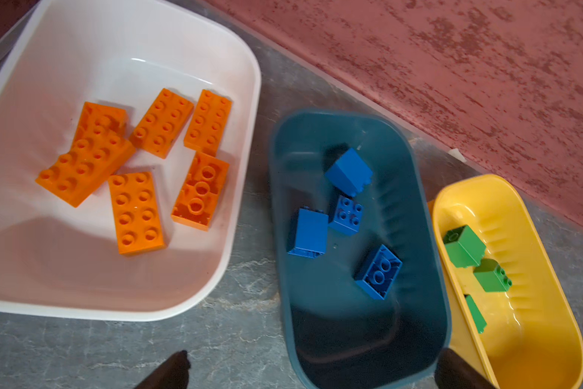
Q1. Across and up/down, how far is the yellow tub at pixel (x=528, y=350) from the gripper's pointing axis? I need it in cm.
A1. In gripper coordinates, pointing the fingers straight at the yellow tub at pixel (x=528, y=350) calls for a shift of 29.2 cm to the right and 21.0 cm down.

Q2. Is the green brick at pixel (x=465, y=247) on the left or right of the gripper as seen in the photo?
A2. Right, no doubt.

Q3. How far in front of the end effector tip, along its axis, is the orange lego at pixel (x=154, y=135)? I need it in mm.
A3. Approximately 190 mm.

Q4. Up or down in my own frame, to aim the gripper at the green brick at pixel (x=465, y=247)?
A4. In the gripper's own frame, the vertical direction toward the green brick at pixel (x=465, y=247) is down.

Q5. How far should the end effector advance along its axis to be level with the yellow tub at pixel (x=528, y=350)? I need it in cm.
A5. Around 16.4 cm forward.

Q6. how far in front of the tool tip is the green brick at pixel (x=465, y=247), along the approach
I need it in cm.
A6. Estimated 20.4 cm.

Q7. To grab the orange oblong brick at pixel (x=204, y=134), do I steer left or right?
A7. Left, as far as I can tell.

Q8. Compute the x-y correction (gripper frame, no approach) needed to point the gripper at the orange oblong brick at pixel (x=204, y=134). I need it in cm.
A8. Move 10.8 cm to the left and 4.5 cm up.

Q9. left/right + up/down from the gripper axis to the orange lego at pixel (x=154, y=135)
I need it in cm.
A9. To line the gripper up with the orange lego at pixel (x=154, y=135) in its own frame, it should move 14.8 cm to the left and 4.7 cm up.

